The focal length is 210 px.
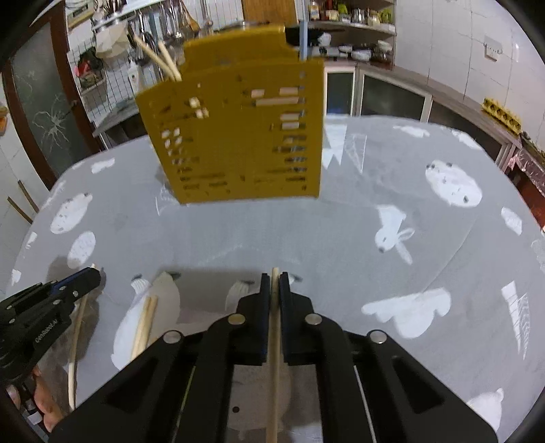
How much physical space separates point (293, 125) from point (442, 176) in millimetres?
223

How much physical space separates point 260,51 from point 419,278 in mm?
254

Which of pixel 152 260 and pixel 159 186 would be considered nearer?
pixel 152 260

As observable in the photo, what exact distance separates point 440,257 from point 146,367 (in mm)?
220

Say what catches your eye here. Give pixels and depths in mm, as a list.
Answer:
- yellow slotted utensil holder (238, 136): 159 mm
- grey tablecloth (340, 231): 175 mm

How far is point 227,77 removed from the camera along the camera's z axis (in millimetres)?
120

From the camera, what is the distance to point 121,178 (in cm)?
27.0

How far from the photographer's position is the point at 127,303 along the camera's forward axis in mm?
144

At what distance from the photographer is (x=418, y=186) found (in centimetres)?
20.2

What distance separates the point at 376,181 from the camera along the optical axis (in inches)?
8.35

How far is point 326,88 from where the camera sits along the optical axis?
1062 mm

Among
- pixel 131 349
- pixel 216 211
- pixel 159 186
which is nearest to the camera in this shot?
pixel 131 349

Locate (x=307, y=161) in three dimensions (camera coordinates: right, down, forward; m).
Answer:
(0.030, -0.055, 0.177)

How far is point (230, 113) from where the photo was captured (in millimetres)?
143

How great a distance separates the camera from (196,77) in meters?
0.118

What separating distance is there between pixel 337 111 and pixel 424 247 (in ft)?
4.485

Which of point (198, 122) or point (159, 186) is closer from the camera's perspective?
point (198, 122)

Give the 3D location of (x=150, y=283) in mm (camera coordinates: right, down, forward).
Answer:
(-108, 52, 157)
